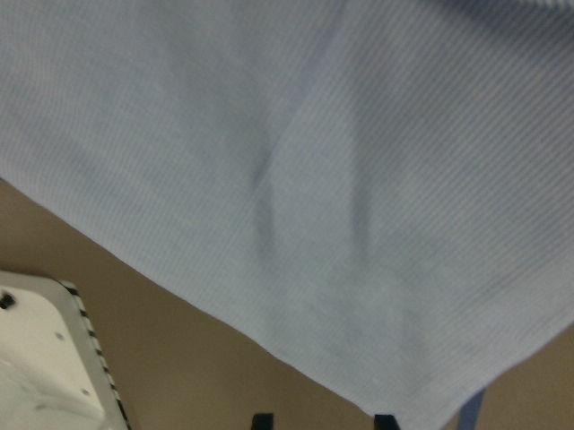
sensor-to-spot at pixel <264, 229> distance	20.7 cm.
the spot at pixel <328, 325> z-depth	22.6 cm.
Distance (the spot at pixel <328, 325>, the spot at pixel <450, 116>)	12.4 cm.
